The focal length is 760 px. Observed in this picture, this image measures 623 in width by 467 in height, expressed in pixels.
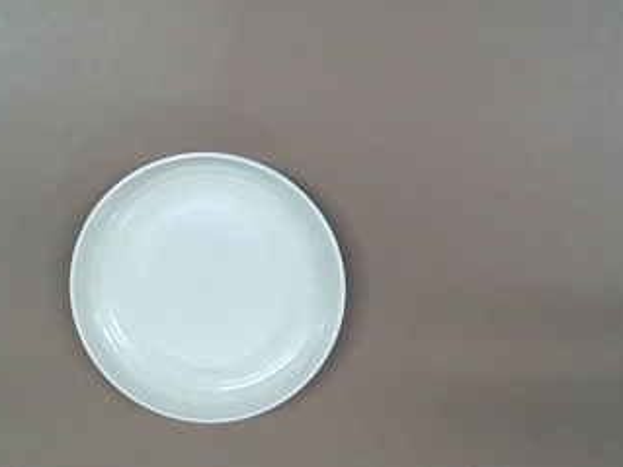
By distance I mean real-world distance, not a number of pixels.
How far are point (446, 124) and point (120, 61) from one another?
0.792 feet

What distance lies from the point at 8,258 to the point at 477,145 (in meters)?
0.360

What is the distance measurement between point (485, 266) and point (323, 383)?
0.494 feet

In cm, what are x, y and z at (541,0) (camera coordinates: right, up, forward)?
(16.4, 16.6, 53.8)

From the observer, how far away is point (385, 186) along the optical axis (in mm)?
557

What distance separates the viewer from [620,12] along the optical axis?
54.0 centimetres

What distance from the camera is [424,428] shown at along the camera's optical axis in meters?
0.583

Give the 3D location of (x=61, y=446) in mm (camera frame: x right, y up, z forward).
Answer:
(-195, -166, 587)

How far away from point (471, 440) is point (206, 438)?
0.670 feet

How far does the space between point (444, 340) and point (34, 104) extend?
1.154 ft

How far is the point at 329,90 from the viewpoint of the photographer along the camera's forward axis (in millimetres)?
548

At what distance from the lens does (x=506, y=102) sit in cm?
54.9

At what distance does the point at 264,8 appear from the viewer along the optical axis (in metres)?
0.539

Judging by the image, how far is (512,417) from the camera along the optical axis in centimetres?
58.2

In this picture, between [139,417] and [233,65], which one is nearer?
[233,65]

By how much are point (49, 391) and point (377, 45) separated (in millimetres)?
361

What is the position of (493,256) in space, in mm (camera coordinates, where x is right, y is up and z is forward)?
(135, -17, 565)

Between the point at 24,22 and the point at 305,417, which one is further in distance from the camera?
the point at 305,417

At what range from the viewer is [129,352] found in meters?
0.565

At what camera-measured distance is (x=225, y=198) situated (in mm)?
553
